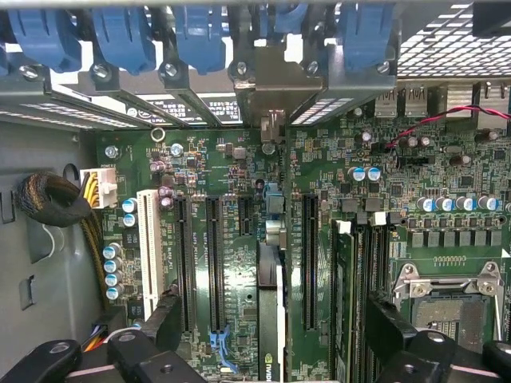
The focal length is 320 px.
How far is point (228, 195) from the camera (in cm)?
20.3
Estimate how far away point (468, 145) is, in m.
0.201
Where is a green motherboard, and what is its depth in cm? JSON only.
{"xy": [231, 184], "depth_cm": 20.2}
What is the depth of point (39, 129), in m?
0.157
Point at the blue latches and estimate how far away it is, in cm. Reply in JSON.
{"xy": [120, 36], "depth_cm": 7.5}
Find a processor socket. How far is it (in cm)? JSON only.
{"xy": [448, 295], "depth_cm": 21.0}
